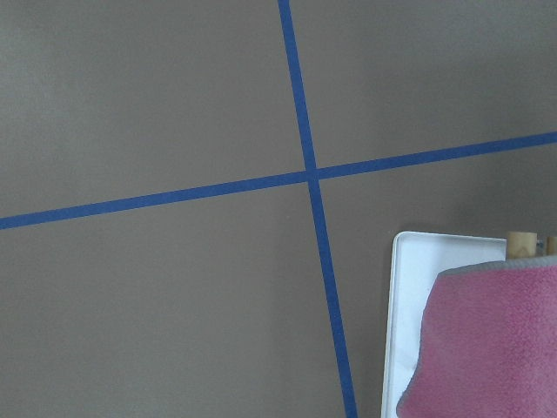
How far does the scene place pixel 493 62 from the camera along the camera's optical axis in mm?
370

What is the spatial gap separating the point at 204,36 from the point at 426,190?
246mm

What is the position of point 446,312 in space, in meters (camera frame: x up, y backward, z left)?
(-0.063, -0.255, -0.106)

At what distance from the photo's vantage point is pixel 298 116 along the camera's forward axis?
1.204 feet

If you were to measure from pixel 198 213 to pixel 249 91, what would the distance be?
0.393 feet

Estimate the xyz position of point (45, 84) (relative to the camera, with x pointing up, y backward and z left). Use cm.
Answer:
(11.6, -36.9, 21.3)

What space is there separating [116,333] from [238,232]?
138 mm

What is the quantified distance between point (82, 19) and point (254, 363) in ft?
1.15

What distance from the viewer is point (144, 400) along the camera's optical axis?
0.35 metres

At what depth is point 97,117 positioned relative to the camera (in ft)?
1.20

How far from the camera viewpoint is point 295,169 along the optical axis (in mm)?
364

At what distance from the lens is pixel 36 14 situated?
1.226ft

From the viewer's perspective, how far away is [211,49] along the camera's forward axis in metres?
0.37

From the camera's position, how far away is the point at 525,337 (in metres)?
0.21

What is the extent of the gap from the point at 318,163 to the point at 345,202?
0.04 meters

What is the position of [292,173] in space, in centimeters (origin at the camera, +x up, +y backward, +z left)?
(3.4, -36.3, -1.2)

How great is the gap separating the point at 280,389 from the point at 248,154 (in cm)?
20.8

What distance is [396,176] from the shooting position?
0.36 metres
